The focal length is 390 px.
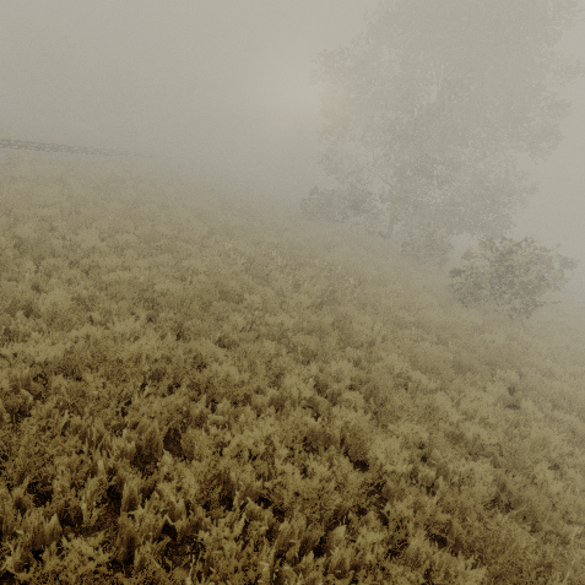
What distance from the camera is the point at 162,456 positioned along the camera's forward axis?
4.26m

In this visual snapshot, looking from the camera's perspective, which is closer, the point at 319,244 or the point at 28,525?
the point at 28,525

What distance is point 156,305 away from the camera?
789 centimetres

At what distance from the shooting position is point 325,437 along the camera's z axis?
5.72 metres

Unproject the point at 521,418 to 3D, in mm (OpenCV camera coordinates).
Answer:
(4401, 2444, 8181)

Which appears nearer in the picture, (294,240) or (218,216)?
(294,240)

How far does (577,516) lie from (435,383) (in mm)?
3030

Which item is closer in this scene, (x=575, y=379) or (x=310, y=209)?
(x=575, y=379)

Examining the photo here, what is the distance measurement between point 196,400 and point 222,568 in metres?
2.60

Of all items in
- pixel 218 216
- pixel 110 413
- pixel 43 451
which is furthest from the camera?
pixel 218 216

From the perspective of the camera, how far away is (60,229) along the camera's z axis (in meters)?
10.3

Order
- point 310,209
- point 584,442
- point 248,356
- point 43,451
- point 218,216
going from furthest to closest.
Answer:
point 310,209 → point 218,216 → point 584,442 → point 248,356 → point 43,451

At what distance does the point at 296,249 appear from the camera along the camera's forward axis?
1764 cm

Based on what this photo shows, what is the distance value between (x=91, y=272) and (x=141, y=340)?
416cm

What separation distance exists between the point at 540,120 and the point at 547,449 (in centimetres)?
2720

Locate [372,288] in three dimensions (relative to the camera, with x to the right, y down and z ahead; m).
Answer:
(2.79, -0.15, 14.43)

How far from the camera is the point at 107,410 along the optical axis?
4.40 metres

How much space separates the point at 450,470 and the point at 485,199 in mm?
21834

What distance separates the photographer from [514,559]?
4.24 meters

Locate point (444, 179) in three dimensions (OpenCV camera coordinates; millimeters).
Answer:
(8465, -6398, 23008)

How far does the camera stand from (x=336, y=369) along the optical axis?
23.7ft
